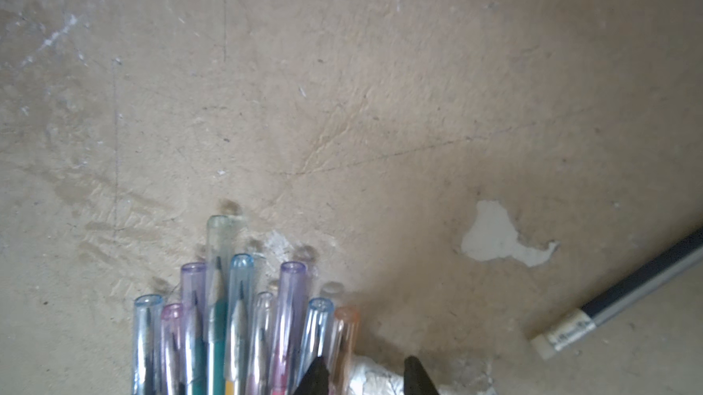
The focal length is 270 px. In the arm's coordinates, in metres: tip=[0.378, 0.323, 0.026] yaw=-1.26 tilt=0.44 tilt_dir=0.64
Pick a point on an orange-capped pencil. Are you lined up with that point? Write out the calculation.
Orange-capped pencil: at (344, 327)
Going straight down, the gripper lands at: (370, 355)
Gap right in the picture ≈ -0.010 m
Gap up in the picture ≈ 0.012 m
Picture right, in the arm's axes = (cos(yaw), sin(yaw)) = (cos(-1.26), sin(-1.26)) = (0.306, -0.952)
Picture up, in the arm's axes = (-sin(yaw), cos(yaw)) = (0.952, 0.306)
Move = gap right × picture right + gap up × picture up = -0.010 × (0.306, -0.952) + 0.012 × (0.952, 0.306) = (0.008, 0.013) m
Goal = tip + move = (0.378, 0.323) + (0.008, 0.013) = (0.386, 0.336) m
Length of the move = √(0.008² + 0.013²) = 0.015 m
Lined up (within 0.02 m)? 0.015 < 0.02, so yes
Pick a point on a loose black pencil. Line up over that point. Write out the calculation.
Loose black pencil: at (660, 268)
Going straight down, the gripper lands at: (370, 355)
Gap right in the picture ≈ 0.095 m
Gap up in the picture ≈ 0.038 m
Picture right, in the arm's axes = (cos(yaw), sin(yaw)) = (cos(-1.26), sin(-1.26)) = (0.306, -0.952)
Picture up, in the arm's axes = (-sin(yaw), cos(yaw)) = (0.952, 0.306)
Move = gap right × picture right + gap up × picture up = 0.095 × (0.306, -0.952) + 0.038 × (0.952, 0.306) = (0.065, -0.079) m
Goal = tip + move = (0.378, 0.323) + (0.065, -0.079) = (0.443, 0.244) m
Length of the move = √(0.065² + (-0.079)²) = 0.102 m
Lined up before moving (within 0.02 m)? 0.102 ≥ 0.02, so no
